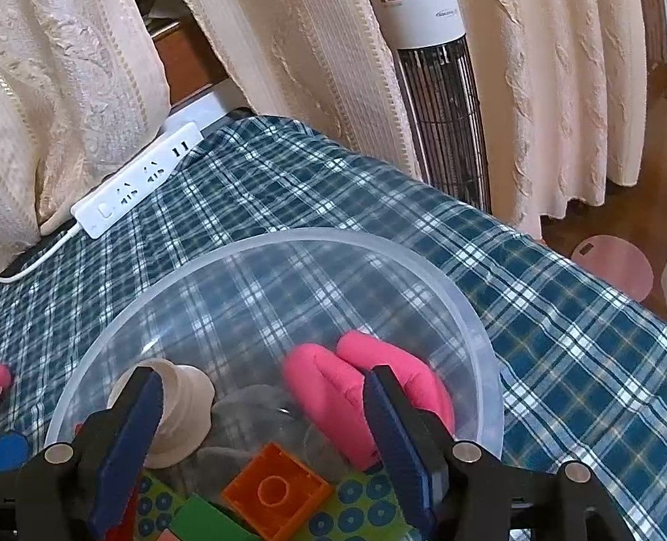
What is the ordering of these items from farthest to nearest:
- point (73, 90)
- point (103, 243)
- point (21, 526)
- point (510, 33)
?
point (510, 33) > point (103, 243) > point (73, 90) > point (21, 526)

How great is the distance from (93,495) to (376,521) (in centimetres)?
9.6

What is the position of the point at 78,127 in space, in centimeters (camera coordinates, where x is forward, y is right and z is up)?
(34.2, -26.3, 15.4)

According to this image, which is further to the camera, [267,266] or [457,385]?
[267,266]

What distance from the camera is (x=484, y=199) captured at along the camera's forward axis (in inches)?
27.59

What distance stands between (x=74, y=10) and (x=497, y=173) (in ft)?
2.738

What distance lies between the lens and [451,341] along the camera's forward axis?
182 millimetres

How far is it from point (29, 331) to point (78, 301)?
2.90 inches

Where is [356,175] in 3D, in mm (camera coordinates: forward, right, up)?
(310, 19, 74)

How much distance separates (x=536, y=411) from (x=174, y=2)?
0.584m

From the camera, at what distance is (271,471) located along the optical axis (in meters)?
0.142

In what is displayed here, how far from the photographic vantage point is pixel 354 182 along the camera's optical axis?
302 millimetres

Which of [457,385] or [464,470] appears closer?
[464,470]

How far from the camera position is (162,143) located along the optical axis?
432 mm

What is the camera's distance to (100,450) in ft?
0.227

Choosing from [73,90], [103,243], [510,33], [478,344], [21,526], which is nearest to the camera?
[21,526]

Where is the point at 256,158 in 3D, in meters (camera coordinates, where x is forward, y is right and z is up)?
(0.401, -0.078, 0.117)

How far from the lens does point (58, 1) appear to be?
0.258m

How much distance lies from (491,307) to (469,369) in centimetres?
5.6

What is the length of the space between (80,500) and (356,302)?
0.579ft

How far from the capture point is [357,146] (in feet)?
1.810

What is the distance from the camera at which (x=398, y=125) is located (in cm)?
50.4

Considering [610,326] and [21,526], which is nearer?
[21,526]
